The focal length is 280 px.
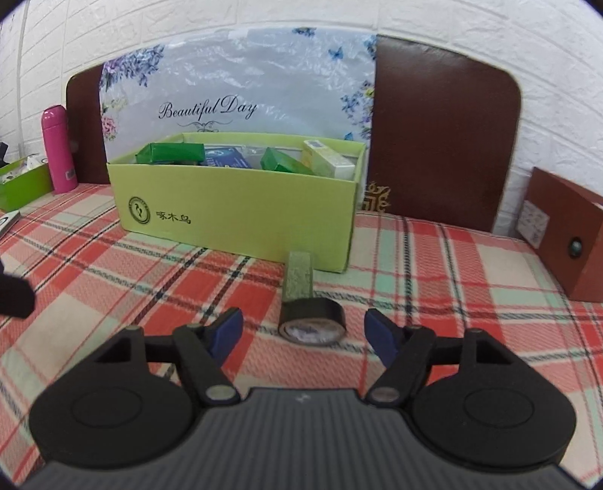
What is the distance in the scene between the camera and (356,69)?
30.1cm

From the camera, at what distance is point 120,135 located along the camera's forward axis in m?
0.41

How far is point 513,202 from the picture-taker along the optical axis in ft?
1.12

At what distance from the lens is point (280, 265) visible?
0.26 m

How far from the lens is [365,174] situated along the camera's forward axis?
36.4cm

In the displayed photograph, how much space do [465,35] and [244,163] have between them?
0.35m

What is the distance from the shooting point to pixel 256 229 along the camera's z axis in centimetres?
25.0

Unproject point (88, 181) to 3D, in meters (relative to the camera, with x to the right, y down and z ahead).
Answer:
(-0.479, -0.141, 0.486)

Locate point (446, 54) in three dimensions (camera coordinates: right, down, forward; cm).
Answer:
(18.5, -24.2, 26.3)

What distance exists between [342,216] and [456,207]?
0.757 ft

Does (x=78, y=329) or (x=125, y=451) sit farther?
(x=78, y=329)

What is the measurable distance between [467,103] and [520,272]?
0.22 meters

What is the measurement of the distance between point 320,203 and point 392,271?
0.333ft

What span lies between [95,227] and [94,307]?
0.546ft

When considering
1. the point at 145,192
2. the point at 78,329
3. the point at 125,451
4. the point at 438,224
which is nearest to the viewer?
the point at 125,451

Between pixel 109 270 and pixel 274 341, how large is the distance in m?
0.19

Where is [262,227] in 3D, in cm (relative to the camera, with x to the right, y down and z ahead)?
(-3.5, -1.4, 24.7)

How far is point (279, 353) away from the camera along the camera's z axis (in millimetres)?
180

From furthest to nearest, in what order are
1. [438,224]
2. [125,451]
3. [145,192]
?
1. [438,224]
2. [145,192]
3. [125,451]

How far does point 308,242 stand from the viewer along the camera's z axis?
0.801 feet

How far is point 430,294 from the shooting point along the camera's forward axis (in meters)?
0.23

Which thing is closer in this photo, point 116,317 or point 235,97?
point 116,317

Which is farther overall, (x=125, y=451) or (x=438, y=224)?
(x=438, y=224)
